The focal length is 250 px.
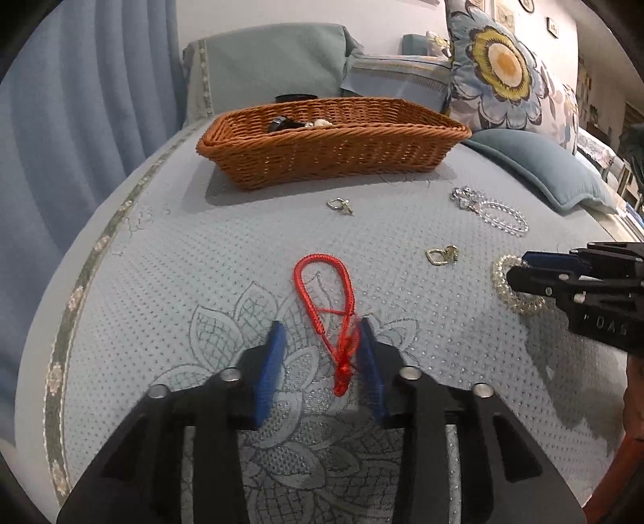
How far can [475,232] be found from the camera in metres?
0.178

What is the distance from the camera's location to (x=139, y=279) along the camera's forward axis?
0.513 feet

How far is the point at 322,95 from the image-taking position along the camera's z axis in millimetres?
961

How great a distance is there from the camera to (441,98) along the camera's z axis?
1.459 ft

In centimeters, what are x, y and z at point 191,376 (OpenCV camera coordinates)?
(-6.8, 5.7, 10.7)

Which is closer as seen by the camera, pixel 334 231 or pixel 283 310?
pixel 283 310

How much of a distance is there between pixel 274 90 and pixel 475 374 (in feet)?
3.999

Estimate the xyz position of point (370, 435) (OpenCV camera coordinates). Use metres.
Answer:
(0.021, 0.074, 0.089)

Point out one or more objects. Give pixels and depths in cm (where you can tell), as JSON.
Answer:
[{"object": "red cord bracelet", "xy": [322, 282]}, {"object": "pale blue bedspread", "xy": [201, 261], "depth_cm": 16.6}, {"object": "brown wicker basket", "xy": [330, 153], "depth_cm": 21.3}, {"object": "blue curtain", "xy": [81, 121]}]

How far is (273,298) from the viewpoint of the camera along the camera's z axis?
14.1cm

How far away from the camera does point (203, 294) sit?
0.145 m

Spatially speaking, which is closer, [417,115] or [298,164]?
[298,164]

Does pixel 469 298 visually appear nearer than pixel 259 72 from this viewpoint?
Yes

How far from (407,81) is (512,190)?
1.708 ft

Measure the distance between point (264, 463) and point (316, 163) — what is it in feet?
0.769

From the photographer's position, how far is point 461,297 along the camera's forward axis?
135 millimetres

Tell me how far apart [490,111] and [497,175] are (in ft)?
0.660

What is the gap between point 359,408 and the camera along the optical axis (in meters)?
0.099
